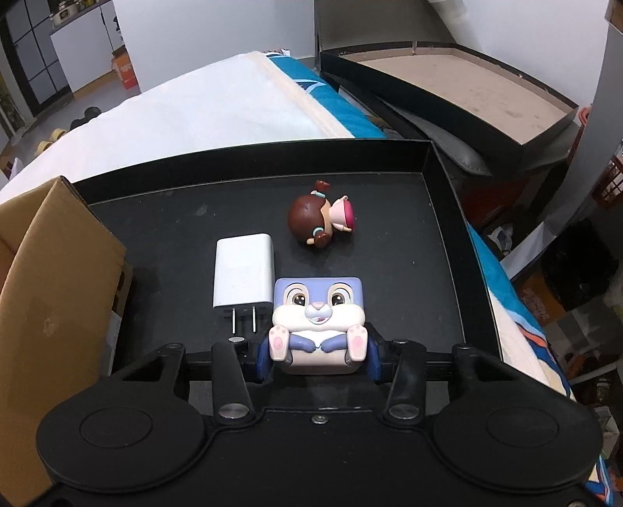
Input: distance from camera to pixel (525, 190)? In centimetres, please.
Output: 53.9 centimetres
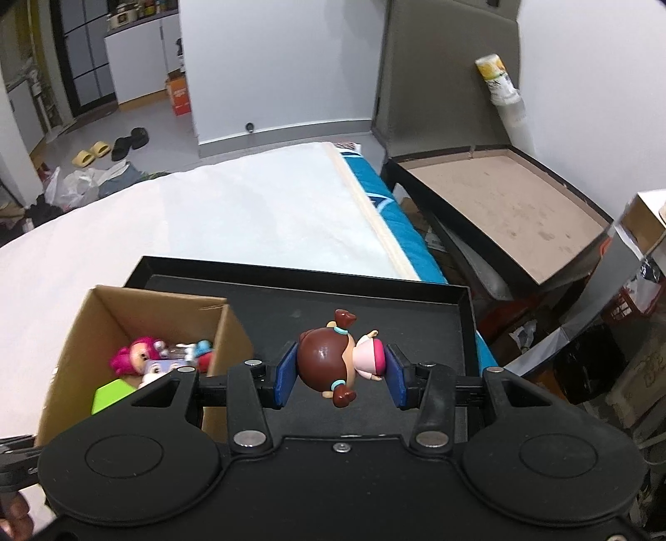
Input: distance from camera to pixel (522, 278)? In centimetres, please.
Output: 37.1 centimetres
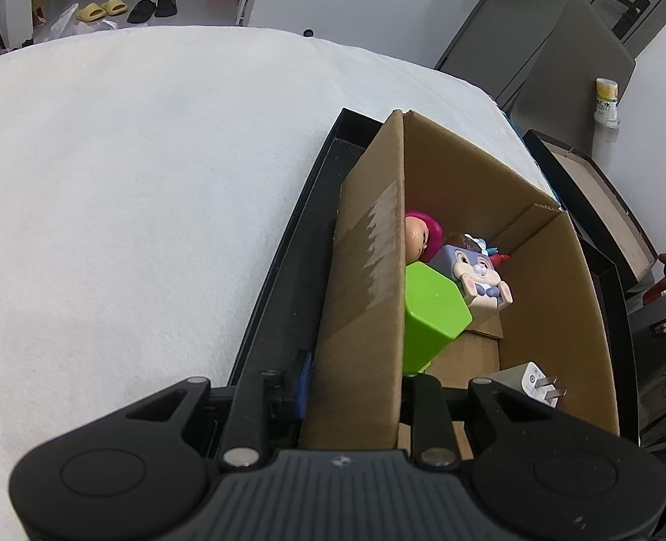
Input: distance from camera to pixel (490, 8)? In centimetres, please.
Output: 102.8 centimetres
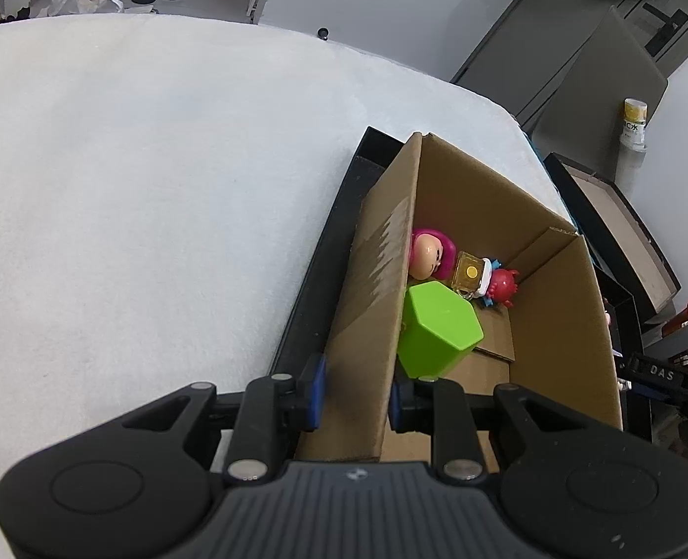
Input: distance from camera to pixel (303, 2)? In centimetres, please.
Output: 111.9 centimetres
